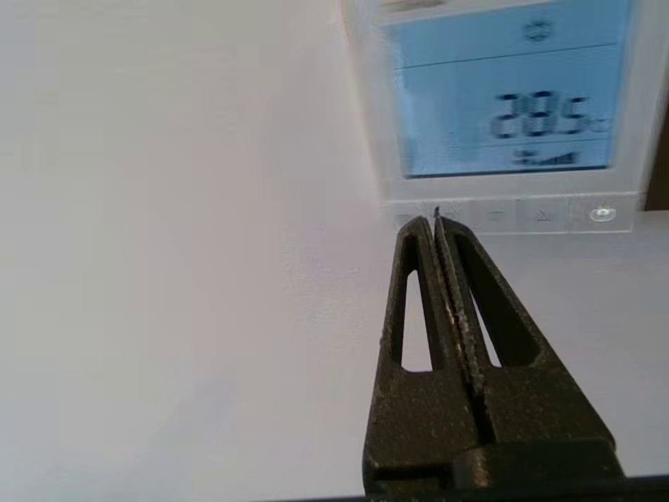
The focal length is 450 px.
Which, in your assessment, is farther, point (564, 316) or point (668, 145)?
point (564, 316)

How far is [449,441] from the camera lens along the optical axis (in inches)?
2.61

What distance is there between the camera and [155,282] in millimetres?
236

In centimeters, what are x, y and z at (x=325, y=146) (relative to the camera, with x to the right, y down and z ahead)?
(-0.3, -4.0, 17.3)

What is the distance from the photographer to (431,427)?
2.72 inches

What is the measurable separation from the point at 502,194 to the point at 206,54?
0.371ft

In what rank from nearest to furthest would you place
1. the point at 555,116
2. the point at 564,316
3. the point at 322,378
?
the point at 555,116
the point at 564,316
the point at 322,378

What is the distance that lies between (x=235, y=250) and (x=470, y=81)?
5.12 inches

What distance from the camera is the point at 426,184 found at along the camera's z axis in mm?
153

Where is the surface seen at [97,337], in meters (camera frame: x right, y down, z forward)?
(-0.136, 0.050, 0.273)

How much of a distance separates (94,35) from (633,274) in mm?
219

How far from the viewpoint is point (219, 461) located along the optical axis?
327 mm

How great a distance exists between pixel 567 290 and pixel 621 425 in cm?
9.0

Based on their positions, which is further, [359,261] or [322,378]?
[322,378]

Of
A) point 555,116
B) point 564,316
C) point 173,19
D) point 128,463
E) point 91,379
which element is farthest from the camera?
point 128,463

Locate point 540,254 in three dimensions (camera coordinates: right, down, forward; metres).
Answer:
(0.082, 0.001, 0.170)

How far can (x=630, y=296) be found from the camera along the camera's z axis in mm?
172

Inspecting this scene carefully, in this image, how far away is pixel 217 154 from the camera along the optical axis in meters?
0.19

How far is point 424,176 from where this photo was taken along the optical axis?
0.499 ft

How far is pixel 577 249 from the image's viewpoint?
0.17 metres

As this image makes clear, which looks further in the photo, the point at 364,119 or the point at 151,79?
the point at 151,79

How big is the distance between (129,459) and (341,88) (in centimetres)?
33.6

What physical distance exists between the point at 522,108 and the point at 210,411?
0.25 metres
